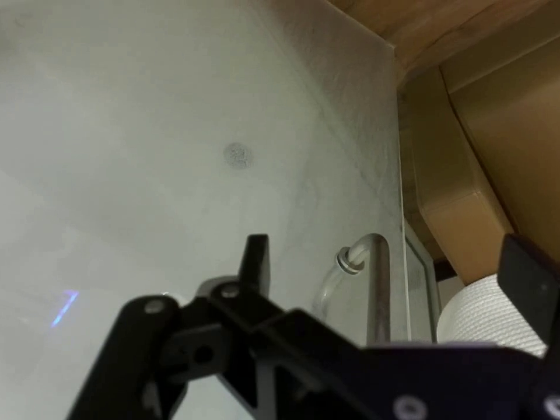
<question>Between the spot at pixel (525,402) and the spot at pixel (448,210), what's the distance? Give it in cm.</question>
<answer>Approx. 64.3 cm</answer>
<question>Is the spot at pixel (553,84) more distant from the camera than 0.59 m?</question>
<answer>Yes</answer>
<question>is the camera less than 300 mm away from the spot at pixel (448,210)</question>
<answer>No</answer>
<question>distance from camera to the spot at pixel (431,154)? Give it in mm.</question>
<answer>Approx. 816 mm</answer>
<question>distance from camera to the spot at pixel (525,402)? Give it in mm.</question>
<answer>Approx. 74 mm</answer>
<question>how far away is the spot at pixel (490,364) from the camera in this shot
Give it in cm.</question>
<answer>Approx. 9.0 cm</answer>
